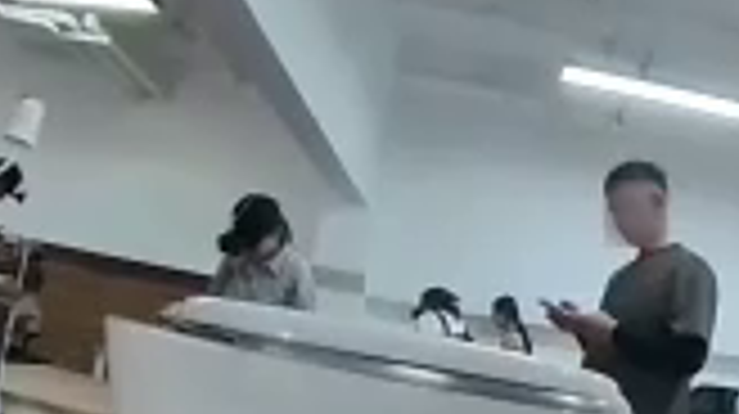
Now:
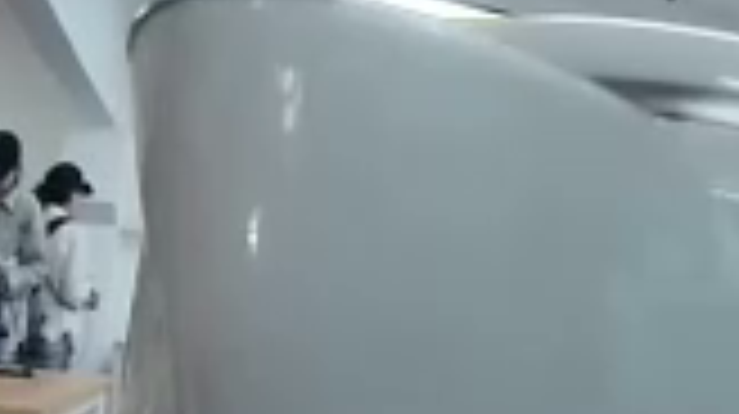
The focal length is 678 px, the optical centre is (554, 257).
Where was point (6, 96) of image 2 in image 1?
[271, 174]
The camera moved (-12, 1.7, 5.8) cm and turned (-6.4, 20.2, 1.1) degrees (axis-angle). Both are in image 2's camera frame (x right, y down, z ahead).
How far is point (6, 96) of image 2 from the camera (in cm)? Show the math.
Match in image 1: (271, 174)
Lens distortion: too large to triangulate
Depth ≈ 385.6 cm
